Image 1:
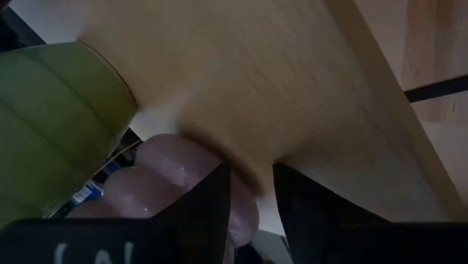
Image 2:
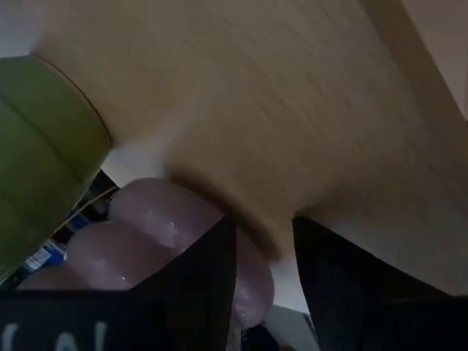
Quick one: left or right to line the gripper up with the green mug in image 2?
left
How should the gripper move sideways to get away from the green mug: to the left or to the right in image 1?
right
